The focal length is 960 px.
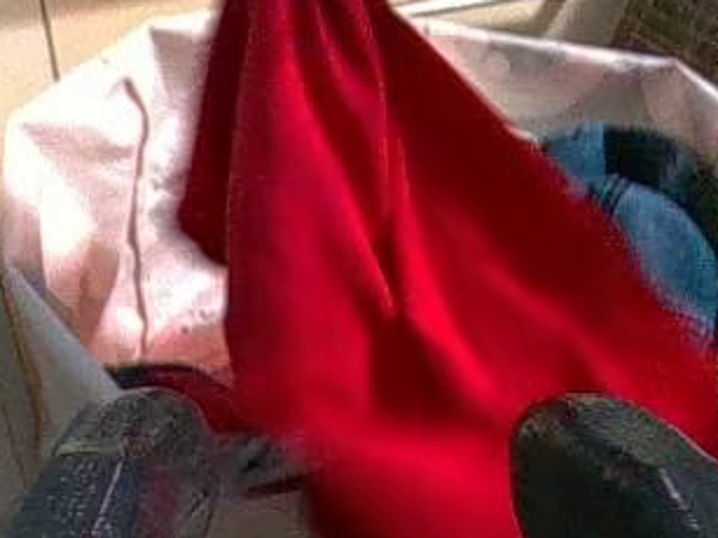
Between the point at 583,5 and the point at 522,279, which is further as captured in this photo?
the point at 583,5

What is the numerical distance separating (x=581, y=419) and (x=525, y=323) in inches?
7.91

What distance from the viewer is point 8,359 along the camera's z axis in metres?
0.374

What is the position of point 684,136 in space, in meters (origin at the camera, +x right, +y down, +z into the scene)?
(0.165, -0.066, 0.510)

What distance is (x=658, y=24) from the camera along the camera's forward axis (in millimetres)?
702

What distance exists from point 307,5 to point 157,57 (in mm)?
280

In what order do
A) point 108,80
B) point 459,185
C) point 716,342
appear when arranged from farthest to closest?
point 108,80 > point 716,342 > point 459,185

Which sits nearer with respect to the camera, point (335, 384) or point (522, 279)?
point (335, 384)

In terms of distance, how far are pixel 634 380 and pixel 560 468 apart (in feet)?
0.681

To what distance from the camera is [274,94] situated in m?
0.254

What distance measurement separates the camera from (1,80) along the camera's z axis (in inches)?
22.05

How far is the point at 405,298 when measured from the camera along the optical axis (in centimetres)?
26.8

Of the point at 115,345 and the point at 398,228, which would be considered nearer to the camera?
the point at 398,228

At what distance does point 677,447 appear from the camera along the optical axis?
82mm

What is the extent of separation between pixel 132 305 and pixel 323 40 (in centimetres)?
33.9

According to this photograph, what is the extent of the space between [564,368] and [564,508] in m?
0.198

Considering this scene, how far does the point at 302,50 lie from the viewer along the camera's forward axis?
0.823ft

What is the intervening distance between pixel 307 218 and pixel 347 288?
0.022 m

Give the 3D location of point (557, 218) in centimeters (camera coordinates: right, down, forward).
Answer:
(6.0, -1.4, 29.9)

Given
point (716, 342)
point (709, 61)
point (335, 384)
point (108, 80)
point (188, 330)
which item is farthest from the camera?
point (709, 61)

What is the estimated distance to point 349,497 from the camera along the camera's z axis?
24.2 centimetres

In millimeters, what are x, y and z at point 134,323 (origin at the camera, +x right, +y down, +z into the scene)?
(-135, 34, 559)

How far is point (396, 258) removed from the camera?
273 millimetres
